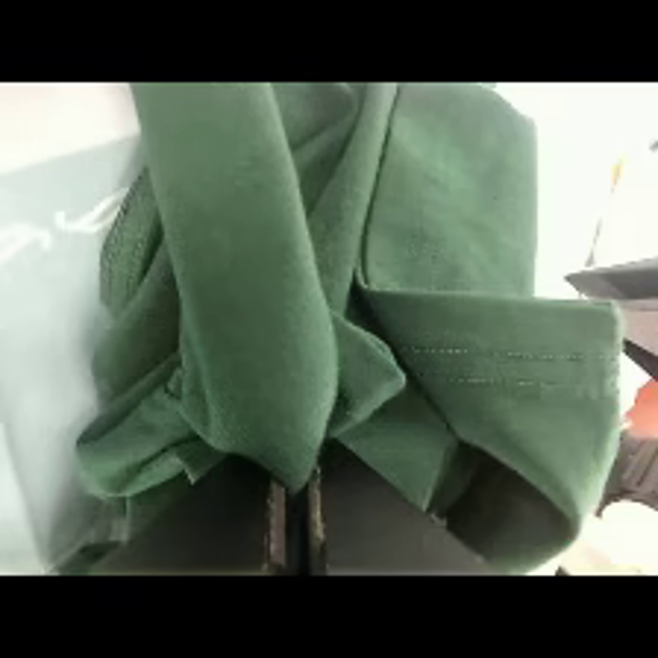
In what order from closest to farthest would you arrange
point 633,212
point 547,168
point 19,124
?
point 19,124, point 547,168, point 633,212

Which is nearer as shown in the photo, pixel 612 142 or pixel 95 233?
pixel 95 233

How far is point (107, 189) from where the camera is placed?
0.198 meters

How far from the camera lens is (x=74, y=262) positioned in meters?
0.200

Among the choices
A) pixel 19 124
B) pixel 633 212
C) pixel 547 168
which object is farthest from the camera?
pixel 633 212

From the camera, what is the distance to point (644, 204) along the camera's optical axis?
0.681 m

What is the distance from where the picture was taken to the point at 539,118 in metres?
0.405

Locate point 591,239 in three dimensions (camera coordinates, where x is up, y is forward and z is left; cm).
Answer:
(8.4, 58.9, -23.8)

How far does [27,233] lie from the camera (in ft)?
0.605

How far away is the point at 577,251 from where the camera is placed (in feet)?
1.870

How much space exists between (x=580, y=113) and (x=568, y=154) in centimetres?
2.7

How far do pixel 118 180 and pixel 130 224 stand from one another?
0.042 ft

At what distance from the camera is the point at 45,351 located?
20.3cm

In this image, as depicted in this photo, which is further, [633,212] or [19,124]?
[633,212]

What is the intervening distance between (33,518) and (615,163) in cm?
50.7

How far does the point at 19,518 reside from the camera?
0.707 ft

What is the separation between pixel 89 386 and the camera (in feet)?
0.721

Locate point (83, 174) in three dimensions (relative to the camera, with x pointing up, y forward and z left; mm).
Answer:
(45, 191, 60)

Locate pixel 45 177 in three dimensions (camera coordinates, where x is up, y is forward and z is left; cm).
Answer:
(4.2, 18.2, 6.7)

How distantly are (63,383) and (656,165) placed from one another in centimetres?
62.1

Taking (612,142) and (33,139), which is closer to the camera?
(33,139)

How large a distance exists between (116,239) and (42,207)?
0.083 feet
